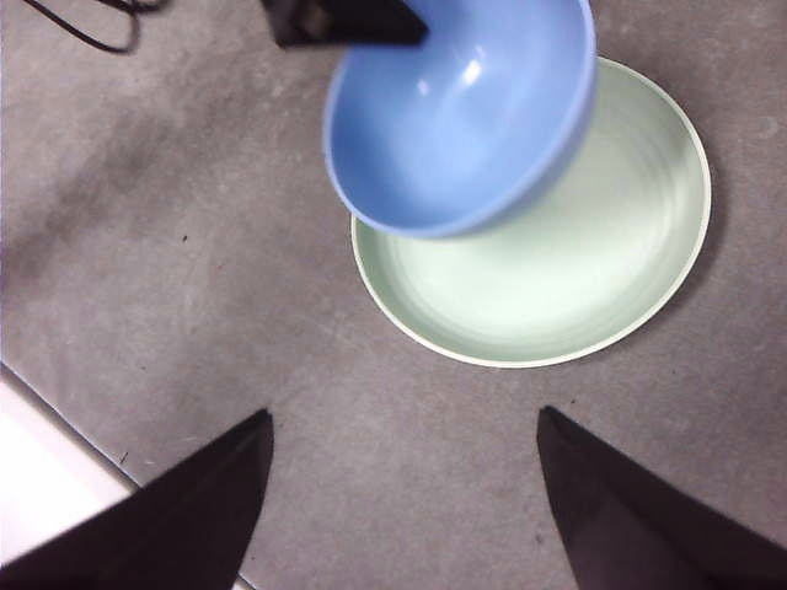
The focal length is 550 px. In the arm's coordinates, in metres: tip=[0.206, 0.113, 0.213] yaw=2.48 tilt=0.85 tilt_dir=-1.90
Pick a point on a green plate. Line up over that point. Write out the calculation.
Green plate: at (553, 269)
Going straight down, the gripper lands at: (527, 494)
Offset right in the picture ≈ 0.027 m
Offset up in the picture ≈ 0.122 m
Picture right, in the arm's axes = (cos(yaw), sin(yaw)) = (cos(2.48), sin(2.48)) = (-0.789, 0.614)
Picture up, in the arm's axes = (-sin(yaw), cos(yaw)) = (-0.614, -0.789)
Move = offset right · picture right + offset up · picture up = 0.027 · (-0.789, 0.614) + 0.122 · (-0.614, -0.789) = (-0.096, -0.080) m
Target = tip + move = (0.206, 0.113) + (-0.096, -0.080) = (0.110, 0.033) m
Length of the move = √((-0.096)² + (-0.080)²) = 0.125 m
Lined up before the move (within 0.02 m)? 0.125 ≥ 0.02, so no
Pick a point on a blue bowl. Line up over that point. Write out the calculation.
Blue bowl: at (461, 111)
Going straight down, the gripper lands at: (527, 494)
Offset right in the picture ≈ -0.007 m
Offset up in the picture ≈ 0.178 m
Picture right, in the arm's axes = (cos(yaw), sin(yaw)) = (cos(2.48), sin(2.48)) = (-0.789, 0.614)
Picture up, in the arm's axes = (-sin(yaw), cos(yaw)) = (-0.614, -0.789)
Move = offset right · picture right + offset up · picture up = -0.007 · (-0.789, 0.614) + 0.178 · (-0.614, -0.789) = (-0.104, -0.145) m
Target = tip + move = (0.206, 0.113) + (-0.104, -0.145) = (0.102, -0.032) m
Length of the move = √((-0.104)² + (-0.145)²) = 0.178 m
Lined up before the move (within 0.02 m)? 0.178 ≥ 0.02, so no
